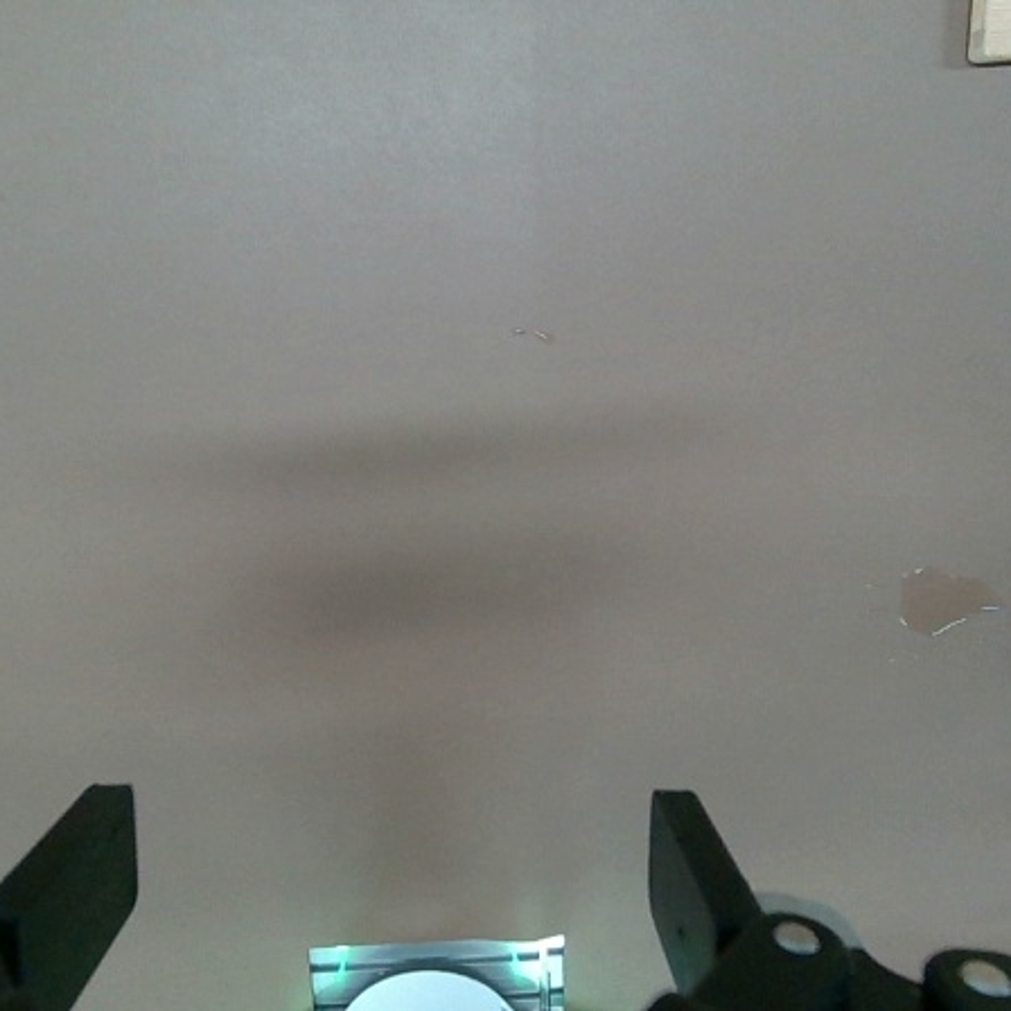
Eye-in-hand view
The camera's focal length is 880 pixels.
1. What's the real length of the small wet stain, longest dimension (centimeters)? Number only.
6.8
2. What distance separates the small wet stain from the camera (centimeters)? Number only.
59.4
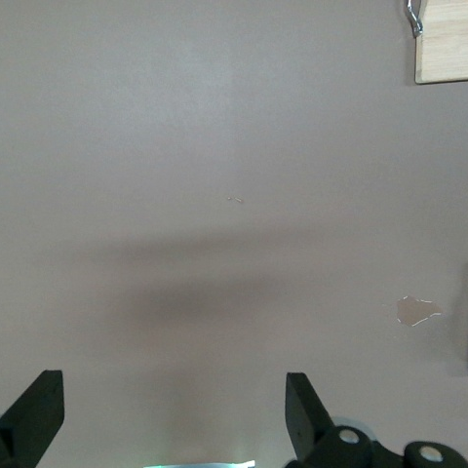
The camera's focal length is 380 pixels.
3. What's the real length of the small stain, longest dimension (centimeters)? Number only.
7.0
4. What distance separates the small stain from the camera (centimeters)? Number only.
59.1
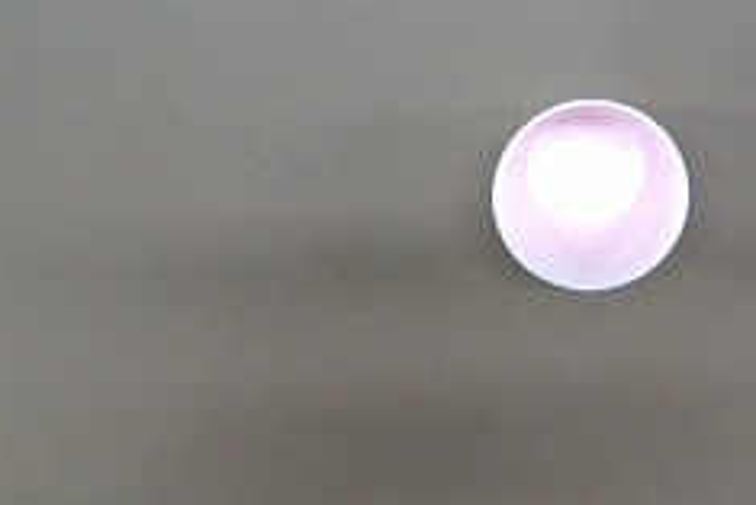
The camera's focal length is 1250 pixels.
5. What distance separates the cup from the camera (centimeters)? Number only.
56.4
